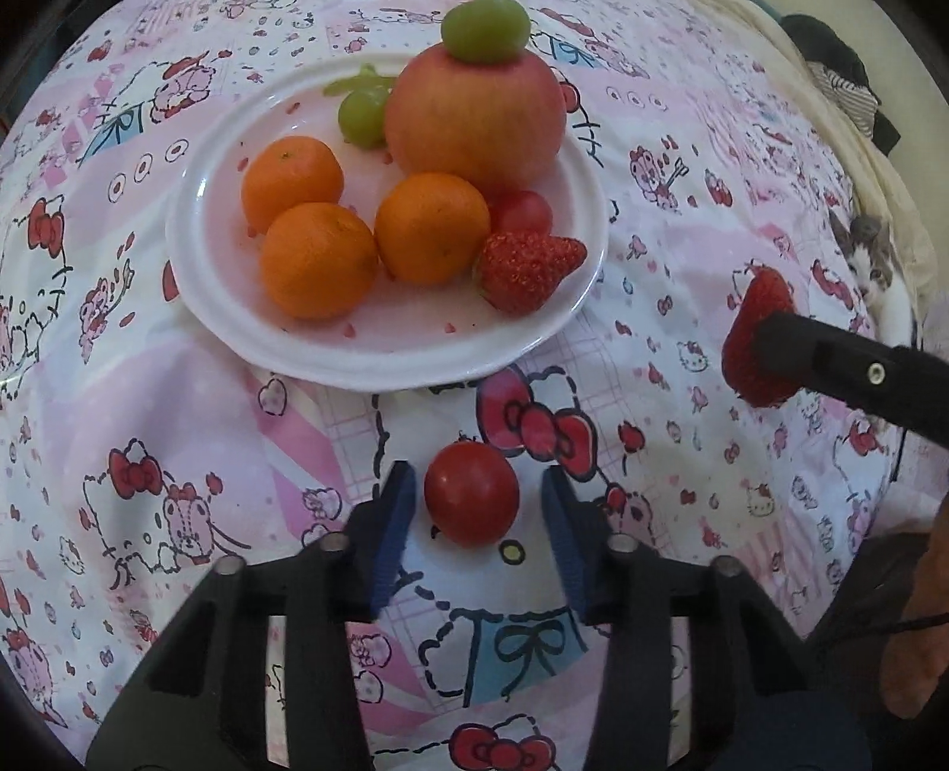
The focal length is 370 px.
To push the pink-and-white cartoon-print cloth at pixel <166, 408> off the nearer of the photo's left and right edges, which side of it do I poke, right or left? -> right
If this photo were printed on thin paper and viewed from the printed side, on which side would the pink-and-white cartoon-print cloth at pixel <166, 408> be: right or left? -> left
